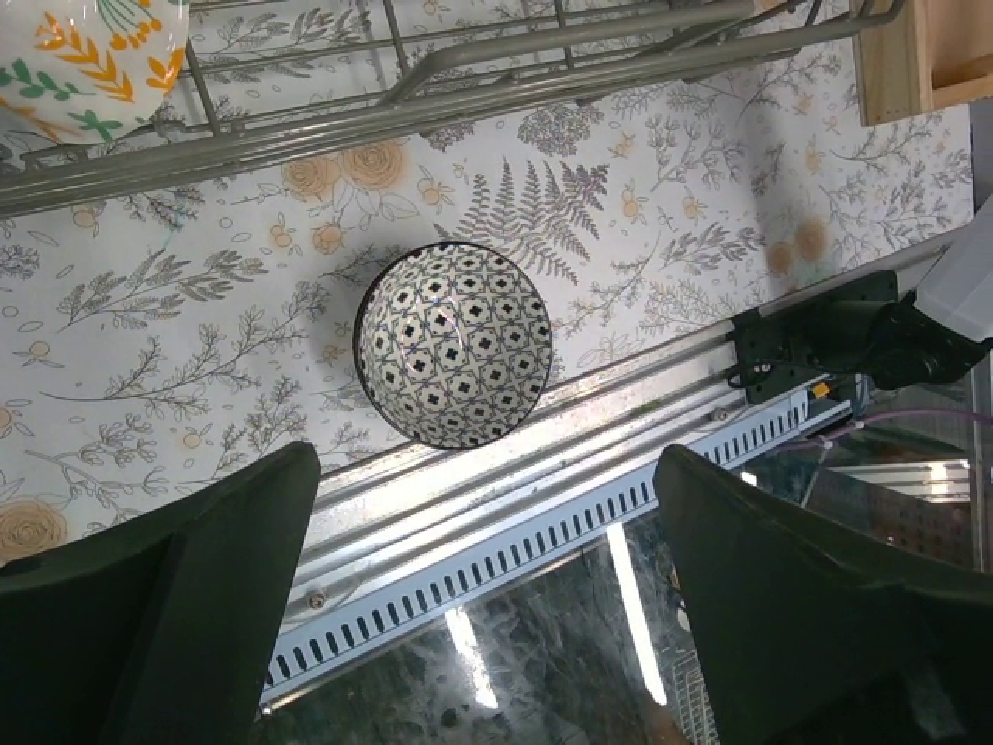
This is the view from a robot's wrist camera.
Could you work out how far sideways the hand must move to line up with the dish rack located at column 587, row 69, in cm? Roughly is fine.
4 cm right, roughly.
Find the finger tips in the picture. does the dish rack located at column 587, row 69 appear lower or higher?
In the picture, the dish rack located at column 587, row 69 appears higher than the finger tips.
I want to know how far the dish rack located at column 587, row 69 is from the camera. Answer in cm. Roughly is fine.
It's 25 cm away.
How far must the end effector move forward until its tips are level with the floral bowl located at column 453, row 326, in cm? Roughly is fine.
Approximately 15 cm.
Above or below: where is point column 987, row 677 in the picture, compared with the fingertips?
In the picture, point column 987, row 677 is below the fingertips.
